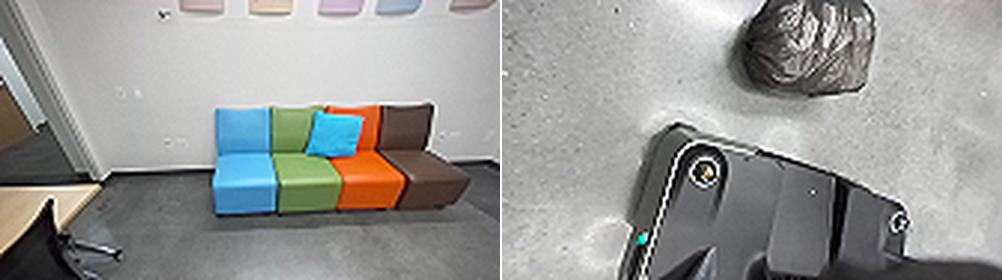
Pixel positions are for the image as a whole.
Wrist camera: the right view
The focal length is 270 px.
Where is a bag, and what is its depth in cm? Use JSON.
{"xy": [807, 49], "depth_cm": 64.6}
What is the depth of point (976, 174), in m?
1.386
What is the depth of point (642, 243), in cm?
49.5
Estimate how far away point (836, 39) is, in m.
0.671
